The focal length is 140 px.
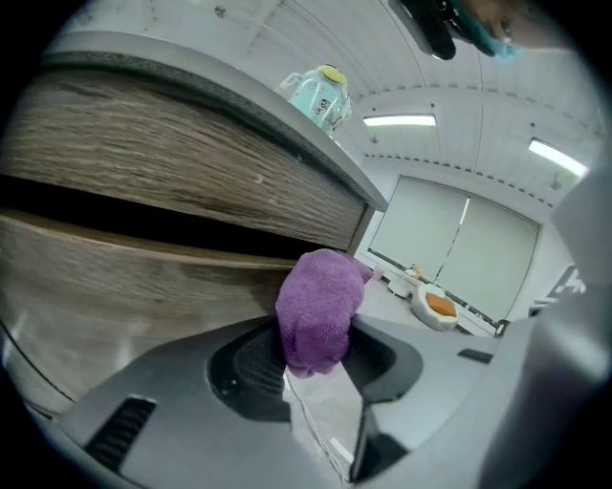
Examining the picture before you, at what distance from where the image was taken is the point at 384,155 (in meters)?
3.233

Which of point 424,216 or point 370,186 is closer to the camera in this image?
point 370,186

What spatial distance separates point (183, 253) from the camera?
6.0 cm

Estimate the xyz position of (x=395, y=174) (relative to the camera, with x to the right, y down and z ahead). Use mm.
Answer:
(2233, -1834, 3182)

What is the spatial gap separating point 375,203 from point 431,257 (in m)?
3.656

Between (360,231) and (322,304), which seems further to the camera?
(360,231)

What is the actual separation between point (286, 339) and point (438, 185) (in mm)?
4180

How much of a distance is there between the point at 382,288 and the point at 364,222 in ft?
9.259

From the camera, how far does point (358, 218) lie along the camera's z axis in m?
0.137

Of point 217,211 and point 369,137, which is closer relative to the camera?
point 217,211

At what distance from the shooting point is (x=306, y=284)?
0.078 meters

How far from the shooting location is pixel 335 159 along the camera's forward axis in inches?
3.23

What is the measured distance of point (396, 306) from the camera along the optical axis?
6.448 ft

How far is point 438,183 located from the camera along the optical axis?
255.0 centimetres

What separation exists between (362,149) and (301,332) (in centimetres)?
462.4

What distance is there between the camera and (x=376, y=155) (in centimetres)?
343.7

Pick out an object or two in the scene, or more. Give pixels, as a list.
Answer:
- mint-green bottle (320, 96)

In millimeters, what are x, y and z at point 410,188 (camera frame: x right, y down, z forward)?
(2523, -1408, 3014)
